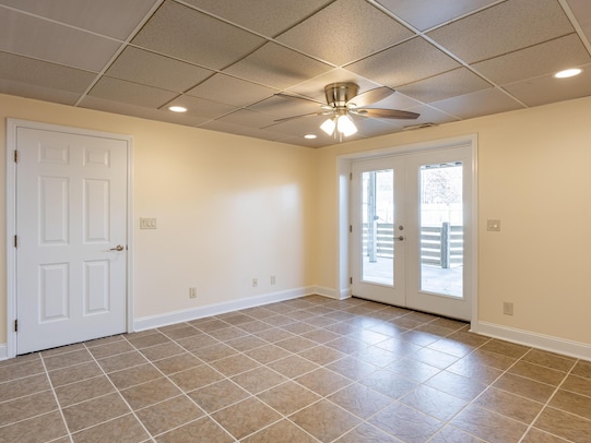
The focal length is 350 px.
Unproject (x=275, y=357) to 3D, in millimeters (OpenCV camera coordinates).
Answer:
(-184, 1273, 3284)

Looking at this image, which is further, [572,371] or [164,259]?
[164,259]

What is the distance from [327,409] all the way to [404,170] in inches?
136

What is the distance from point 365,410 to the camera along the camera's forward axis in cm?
239

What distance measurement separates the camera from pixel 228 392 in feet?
8.67

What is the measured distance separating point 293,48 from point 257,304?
3659 mm

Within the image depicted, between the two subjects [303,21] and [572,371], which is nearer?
[303,21]

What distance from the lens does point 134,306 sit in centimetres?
401

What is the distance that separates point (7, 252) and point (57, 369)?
1.18 m

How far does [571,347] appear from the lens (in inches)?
131

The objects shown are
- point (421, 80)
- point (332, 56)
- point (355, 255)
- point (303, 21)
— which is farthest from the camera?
point (355, 255)

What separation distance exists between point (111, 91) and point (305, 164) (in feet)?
10.4

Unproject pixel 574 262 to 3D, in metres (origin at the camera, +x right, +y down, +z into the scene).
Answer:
(2.64, 0.39, 3.35)

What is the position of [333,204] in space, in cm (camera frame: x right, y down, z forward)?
(61, -27, 560)

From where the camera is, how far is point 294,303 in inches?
205

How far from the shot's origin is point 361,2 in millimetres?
1825

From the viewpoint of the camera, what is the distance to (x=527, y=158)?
3.62 metres

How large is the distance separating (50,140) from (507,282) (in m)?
4.90

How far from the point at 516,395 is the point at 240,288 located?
3371 mm

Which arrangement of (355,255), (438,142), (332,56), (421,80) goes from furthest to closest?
(355,255)
(438,142)
(421,80)
(332,56)

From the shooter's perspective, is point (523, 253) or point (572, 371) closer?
point (572, 371)

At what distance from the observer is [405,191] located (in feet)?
16.1

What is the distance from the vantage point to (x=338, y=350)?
136 inches
